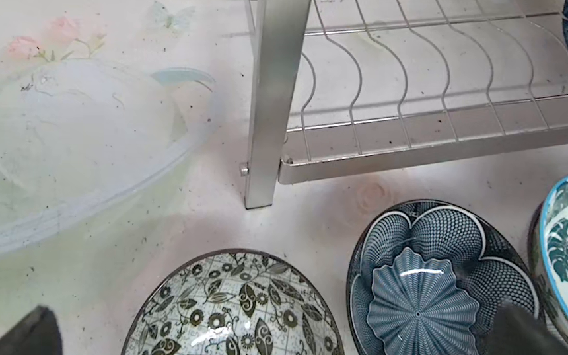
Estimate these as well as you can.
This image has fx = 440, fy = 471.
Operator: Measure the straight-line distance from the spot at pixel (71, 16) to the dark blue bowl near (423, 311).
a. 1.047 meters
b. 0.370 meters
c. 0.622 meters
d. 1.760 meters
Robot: b
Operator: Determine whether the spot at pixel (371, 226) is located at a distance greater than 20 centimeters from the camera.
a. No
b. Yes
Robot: b
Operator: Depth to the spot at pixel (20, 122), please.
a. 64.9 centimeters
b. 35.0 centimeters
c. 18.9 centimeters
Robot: b
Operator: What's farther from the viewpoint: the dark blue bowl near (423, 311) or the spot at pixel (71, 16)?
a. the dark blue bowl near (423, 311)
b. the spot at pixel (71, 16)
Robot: b
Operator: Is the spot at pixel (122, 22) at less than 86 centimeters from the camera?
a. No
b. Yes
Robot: b
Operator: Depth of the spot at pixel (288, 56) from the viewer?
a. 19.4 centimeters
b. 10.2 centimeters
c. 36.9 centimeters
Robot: a
